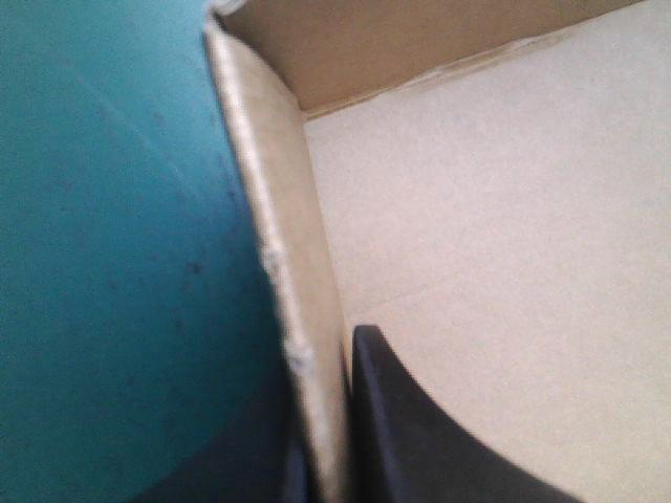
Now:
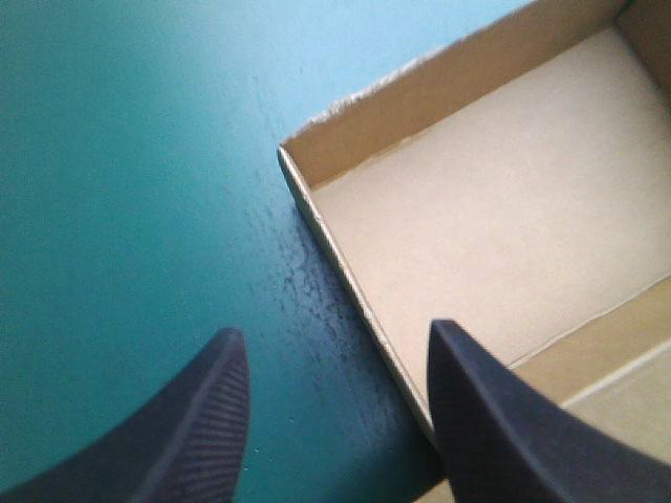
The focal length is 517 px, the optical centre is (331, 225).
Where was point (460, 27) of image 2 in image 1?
out of view
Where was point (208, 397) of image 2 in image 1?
on the gripper
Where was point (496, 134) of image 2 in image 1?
out of view
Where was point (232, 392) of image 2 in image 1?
on the gripper
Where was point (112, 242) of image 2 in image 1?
out of view
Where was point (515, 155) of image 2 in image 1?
out of view
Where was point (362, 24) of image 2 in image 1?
out of view
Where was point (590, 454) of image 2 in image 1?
on the gripper
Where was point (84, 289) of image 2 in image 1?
out of view
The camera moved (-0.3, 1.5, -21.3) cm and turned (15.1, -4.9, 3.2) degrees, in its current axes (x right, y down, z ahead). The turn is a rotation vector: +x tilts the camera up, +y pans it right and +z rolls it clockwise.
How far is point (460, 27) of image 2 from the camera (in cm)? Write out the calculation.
Match in image 1: out of view, so can't triangulate
Estimated depth ≈ 40.9 cm
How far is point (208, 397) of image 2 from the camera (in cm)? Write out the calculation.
Match in image 1: it moves with the camera, so can't triangulate
Estimated depth ≈ 8.7 cm
